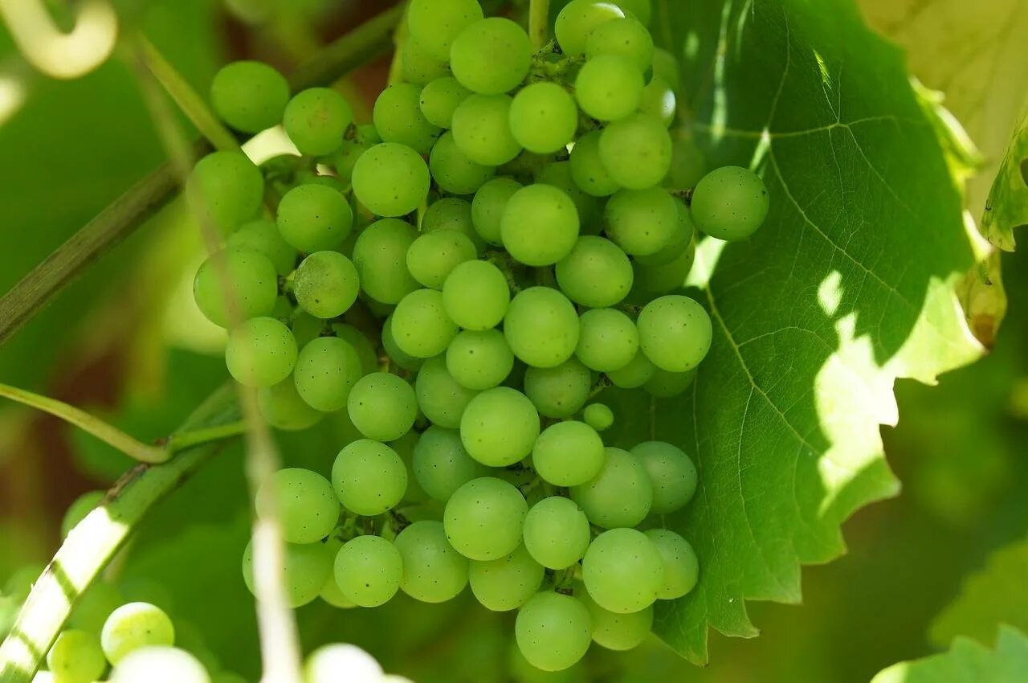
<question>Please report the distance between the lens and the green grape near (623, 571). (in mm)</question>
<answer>Depth: 248 mm.</answer>
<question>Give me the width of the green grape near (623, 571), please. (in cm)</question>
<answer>Approximately 1.3 cm.</answer>
